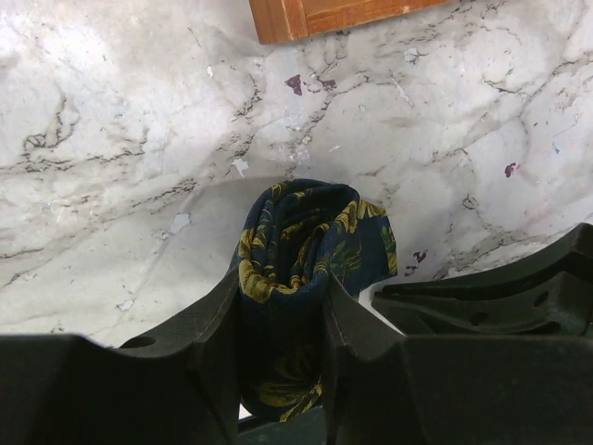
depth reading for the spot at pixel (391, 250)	20 centimetres
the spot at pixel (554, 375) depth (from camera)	3 centimetres
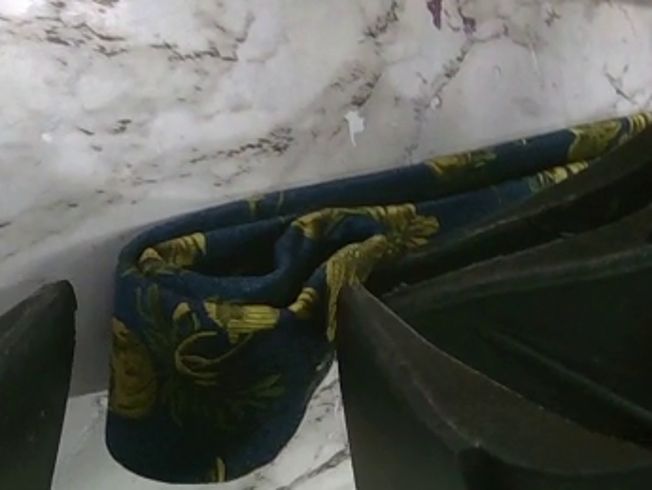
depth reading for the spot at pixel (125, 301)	14 centimetres
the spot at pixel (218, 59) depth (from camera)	17 centimetres
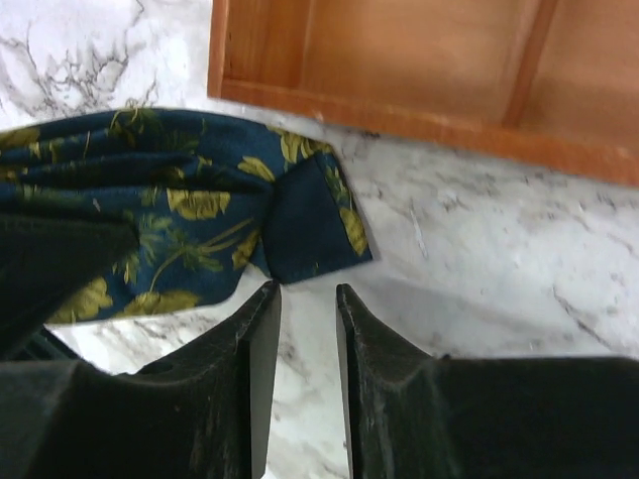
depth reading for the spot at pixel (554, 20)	12 centimetres
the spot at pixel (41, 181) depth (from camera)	13 centimetres
